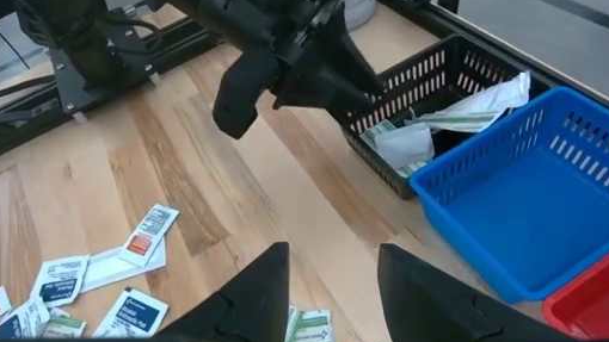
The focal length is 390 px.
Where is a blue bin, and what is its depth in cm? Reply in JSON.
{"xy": [558, 182], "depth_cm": 31.3}
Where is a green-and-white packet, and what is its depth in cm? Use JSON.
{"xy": [312, 340], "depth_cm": 28.2}
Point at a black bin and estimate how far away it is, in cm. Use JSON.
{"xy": [457, 67], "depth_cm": 38.0}
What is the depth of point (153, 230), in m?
0.37
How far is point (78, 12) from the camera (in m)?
0.42
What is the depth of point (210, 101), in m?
0.47
